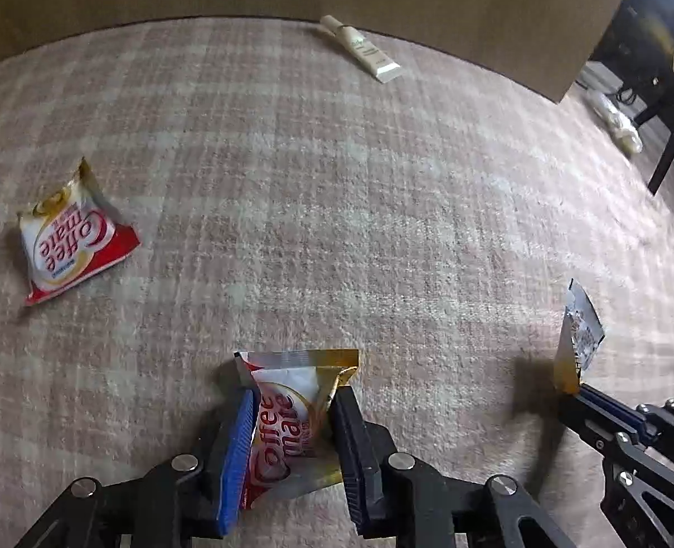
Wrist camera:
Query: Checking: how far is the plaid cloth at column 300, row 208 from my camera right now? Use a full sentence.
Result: Relative to the camera, the plaid cloth at column 300, row 208 sits at a depth of 168 mm.
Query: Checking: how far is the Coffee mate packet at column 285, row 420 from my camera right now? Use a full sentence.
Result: Relative to the camera, the Coffee mate packet at column 285, row 420 sits at a depth of 112 mm.
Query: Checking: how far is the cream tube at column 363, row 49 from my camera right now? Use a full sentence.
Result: Relative to the camera, the cream tube at column 363, row 49 sits at a depth of 211 mm.
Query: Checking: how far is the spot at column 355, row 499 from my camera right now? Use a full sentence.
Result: Relative to the camera, the spot at column 355, row 499 sits at a depth of 70 mm.
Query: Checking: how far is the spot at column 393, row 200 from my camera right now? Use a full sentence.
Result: Relative to the camera, the spot at column 393, row 200 sits at a depth of 181 mm.
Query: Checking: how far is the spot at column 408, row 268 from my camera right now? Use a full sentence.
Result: Relative to the camera, the spot at column 408, row 268 sits at a depth of 171 mm.
